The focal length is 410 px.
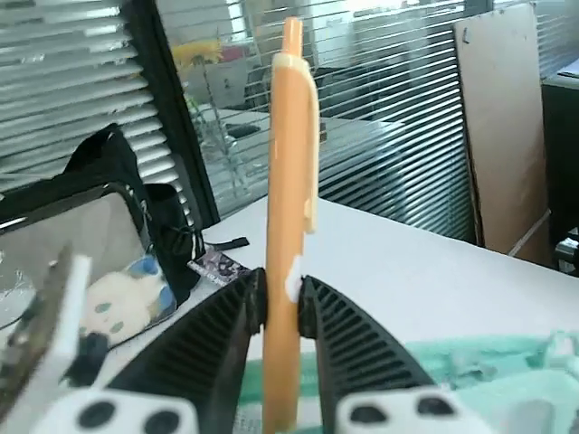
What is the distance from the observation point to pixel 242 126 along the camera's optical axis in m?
0.831

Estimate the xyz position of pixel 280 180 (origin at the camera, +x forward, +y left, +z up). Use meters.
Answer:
(0.129, 0.005, 0.012)

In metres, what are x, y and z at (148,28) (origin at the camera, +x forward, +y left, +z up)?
(0.665, 0.241, 0.307)

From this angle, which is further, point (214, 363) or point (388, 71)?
point (388, 71)

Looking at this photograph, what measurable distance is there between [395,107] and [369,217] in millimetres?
543

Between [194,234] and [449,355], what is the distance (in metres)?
0.359

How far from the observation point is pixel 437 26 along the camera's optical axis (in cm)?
117.4

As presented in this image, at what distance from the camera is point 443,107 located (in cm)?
127.0

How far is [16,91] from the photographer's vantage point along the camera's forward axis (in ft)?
1.919

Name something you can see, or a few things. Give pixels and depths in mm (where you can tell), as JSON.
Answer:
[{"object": "pen", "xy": [291, 162], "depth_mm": 128}, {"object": "pouch", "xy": [488, 371]}, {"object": "black bag", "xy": [109, 158], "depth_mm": 485}]

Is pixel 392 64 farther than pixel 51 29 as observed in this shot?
Yes

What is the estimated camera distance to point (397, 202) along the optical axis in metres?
1.209

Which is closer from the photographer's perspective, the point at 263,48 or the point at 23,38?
the point at 23,38

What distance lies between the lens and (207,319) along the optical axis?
10.6cm

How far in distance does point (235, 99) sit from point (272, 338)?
2.429ft

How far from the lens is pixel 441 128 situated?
4.200 ft

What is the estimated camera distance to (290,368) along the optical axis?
0.134m

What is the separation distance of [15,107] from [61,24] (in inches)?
5.41
